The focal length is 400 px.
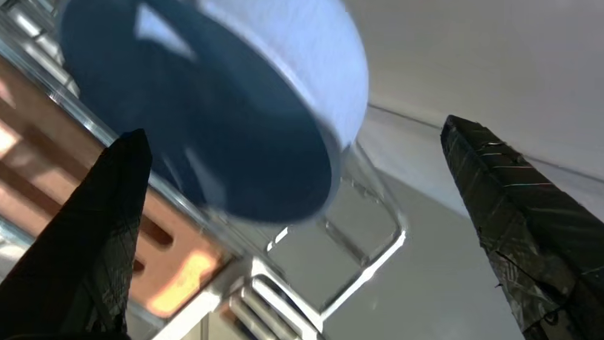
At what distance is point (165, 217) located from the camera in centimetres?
15.3

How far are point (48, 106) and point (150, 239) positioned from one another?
0.062 meters

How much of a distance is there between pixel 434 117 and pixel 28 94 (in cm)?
30.0

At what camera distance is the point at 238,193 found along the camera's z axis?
0.521 ft

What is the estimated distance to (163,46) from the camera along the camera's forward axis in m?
0.146

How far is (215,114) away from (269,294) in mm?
82

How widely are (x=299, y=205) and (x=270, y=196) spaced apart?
0.63 inches

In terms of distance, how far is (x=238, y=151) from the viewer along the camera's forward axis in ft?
0.530

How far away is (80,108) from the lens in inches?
5.20

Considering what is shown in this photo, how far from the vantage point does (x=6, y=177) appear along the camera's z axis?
12.8cm

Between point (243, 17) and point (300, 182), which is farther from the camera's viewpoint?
point (300, 182)

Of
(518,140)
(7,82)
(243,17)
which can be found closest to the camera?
(243,17)

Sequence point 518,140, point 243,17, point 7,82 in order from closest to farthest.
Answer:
1. point 243,17
2. point 7,82
3. point 518,140

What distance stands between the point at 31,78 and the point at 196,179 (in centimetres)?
7.0

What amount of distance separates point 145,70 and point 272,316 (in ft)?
0.390

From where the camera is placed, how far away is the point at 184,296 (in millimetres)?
163

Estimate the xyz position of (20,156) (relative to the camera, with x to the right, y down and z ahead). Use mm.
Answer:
(-97, -5, 127)

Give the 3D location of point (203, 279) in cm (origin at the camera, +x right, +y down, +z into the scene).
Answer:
(-4.2, 4.6, 16.5)

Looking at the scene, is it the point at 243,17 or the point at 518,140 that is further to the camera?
the point at 518,140

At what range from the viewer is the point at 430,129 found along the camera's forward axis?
365 mm

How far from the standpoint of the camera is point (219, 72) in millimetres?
156

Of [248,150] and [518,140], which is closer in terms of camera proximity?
[248,150]

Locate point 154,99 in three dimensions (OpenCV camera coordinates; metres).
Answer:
(-0.061, -0.029, 0.156)
